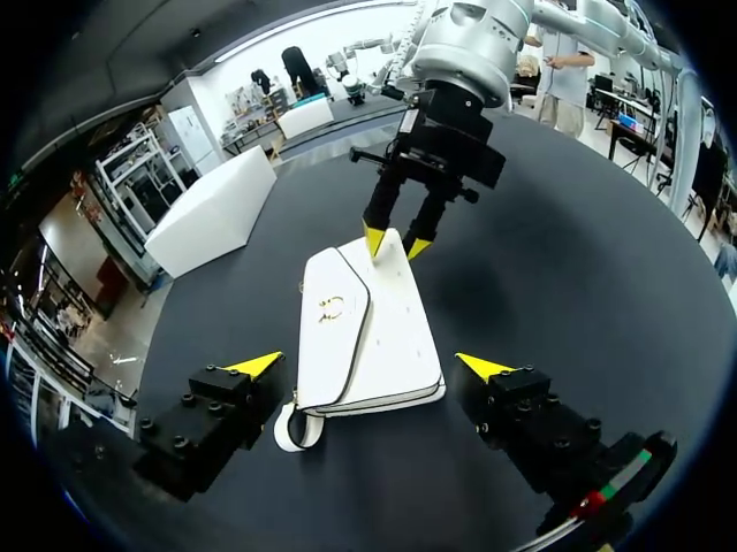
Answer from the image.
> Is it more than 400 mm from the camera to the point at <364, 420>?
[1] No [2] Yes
1
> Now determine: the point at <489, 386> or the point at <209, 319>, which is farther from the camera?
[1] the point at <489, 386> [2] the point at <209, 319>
2
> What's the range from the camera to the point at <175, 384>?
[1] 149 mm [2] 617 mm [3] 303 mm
3
